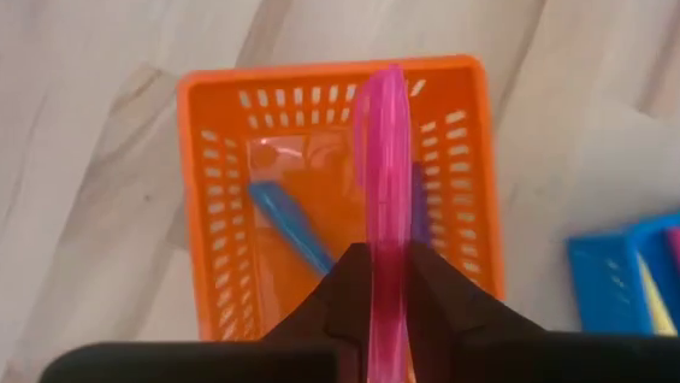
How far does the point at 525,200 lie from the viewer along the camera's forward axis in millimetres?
206

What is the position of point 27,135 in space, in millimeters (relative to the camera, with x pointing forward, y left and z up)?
(183, 145, 26)

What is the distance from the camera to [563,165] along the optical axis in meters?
0.208

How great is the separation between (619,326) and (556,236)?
2.10 inches

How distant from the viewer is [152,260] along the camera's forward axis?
188mm

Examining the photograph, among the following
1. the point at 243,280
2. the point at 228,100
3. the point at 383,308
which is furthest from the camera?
the point at 243,280

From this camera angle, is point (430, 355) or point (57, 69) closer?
point (430, 355)

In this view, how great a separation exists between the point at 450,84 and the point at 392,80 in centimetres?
5.9

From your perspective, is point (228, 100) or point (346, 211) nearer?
point (228, 100)

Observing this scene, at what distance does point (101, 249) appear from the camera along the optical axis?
0.611 feet

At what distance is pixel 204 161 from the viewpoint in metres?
0.145

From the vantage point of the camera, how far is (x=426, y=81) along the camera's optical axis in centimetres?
15.3

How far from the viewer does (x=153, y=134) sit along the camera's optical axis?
188 mm

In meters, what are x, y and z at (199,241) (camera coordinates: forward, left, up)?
(0.137, 0.049, -0.017)

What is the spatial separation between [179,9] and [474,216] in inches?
6.60

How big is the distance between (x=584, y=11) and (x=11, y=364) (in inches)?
13.34

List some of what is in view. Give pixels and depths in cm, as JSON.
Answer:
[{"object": "orange tray", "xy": [212, 214], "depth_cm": 14.8}]

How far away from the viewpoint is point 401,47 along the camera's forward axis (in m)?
0.199
